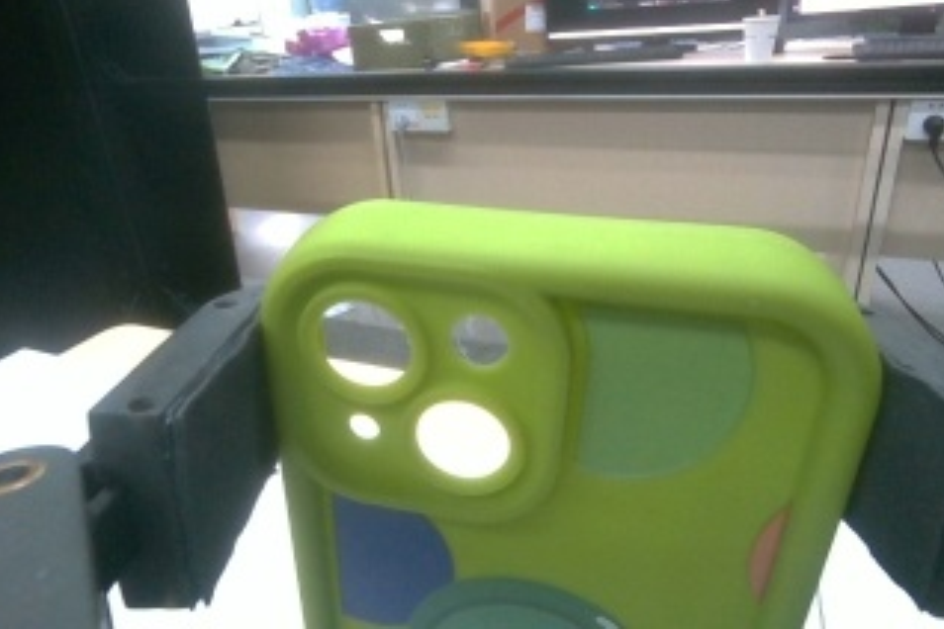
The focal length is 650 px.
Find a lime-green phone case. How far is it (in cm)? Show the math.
Pixel: (574, 390)
Endpoints: (280, 415), (871, 415)
Apparent size = 871 - 280 = 591 px
Real size ~ 7.7 cm
Depth = focal length * real size / apparent size = 650 * 7.7 / 591 = 8.5 cm
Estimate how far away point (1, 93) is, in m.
1.277
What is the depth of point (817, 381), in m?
0.077
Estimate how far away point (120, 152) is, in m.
1.425
